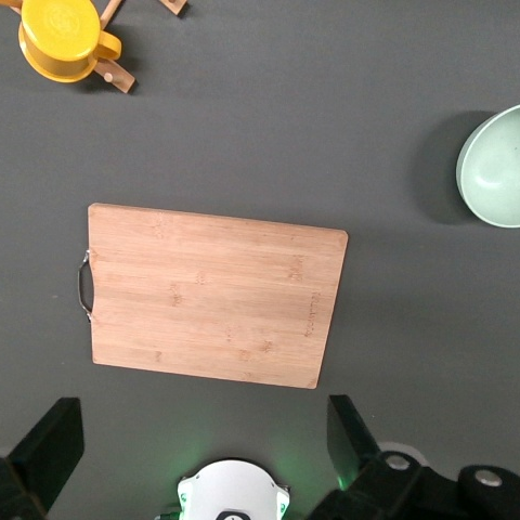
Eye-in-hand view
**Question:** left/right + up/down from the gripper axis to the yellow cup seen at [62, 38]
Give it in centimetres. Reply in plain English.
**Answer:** You'd go 14.5 cm to the left and 24.8 cm up.

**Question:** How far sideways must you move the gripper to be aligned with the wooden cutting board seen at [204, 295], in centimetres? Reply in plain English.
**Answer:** Around 2.9 cm to the left.

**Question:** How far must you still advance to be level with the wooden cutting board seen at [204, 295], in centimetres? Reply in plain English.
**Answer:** 40.1 cm ahead.

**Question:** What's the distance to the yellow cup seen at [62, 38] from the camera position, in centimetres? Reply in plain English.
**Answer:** The yellow cup seen at [62, 38] sits about 37.9 cm away.

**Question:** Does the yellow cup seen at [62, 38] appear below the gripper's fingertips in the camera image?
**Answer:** No.

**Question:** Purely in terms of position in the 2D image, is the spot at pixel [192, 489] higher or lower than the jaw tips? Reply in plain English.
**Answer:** In the 2D image, the spot at pixel [192, 489] appears lower than the jaw tips.

